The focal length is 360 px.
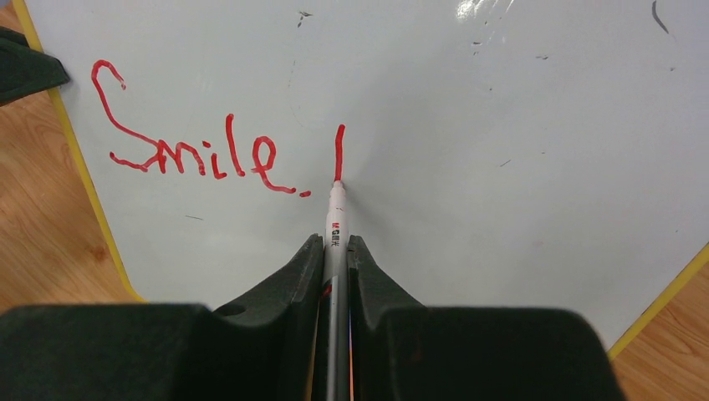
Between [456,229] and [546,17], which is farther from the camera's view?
[456,229]

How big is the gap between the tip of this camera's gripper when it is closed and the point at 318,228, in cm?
6.1

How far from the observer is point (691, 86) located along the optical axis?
0.138 m

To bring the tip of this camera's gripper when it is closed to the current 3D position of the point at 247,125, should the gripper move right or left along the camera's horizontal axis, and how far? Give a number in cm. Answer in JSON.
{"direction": "left", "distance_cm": 4.6}

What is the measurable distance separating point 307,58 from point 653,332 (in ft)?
1.147

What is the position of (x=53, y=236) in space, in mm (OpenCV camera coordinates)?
(-289, 37, 344)

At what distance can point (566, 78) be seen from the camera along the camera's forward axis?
14.3cm

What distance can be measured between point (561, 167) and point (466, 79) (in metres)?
0.061

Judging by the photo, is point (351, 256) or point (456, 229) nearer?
point (351, 256)

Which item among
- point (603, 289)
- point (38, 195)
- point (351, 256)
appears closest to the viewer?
point (351, 256)

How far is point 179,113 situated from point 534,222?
189 millimetres

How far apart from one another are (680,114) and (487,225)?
0.089 m

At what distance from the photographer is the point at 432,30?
0.465ft

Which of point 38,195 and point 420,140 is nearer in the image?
point 420,140

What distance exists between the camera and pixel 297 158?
18.5 centimetres

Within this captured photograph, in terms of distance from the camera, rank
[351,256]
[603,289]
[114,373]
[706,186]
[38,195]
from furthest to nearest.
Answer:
[38,195]
[603,289]
[706,186]
[351,256]
[114,373]

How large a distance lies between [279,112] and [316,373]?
0.120 metres

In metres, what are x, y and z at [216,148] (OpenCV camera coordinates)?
(-0.071, -0.027, 0.191)

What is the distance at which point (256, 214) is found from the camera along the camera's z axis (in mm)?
211

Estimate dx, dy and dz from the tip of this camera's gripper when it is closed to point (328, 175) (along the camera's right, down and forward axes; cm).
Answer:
(-0.6, -3.2, 3.8)

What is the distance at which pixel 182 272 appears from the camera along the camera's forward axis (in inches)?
9.96

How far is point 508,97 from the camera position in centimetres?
15.0

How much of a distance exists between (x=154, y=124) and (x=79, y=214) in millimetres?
237

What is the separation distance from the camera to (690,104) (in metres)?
0.141

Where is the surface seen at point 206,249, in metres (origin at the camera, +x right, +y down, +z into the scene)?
(-0.095, 0.033, 0.235)

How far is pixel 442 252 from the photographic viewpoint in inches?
7.94

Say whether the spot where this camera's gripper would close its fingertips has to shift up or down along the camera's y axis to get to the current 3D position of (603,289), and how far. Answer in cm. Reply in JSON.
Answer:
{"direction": "down", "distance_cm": 3.1}
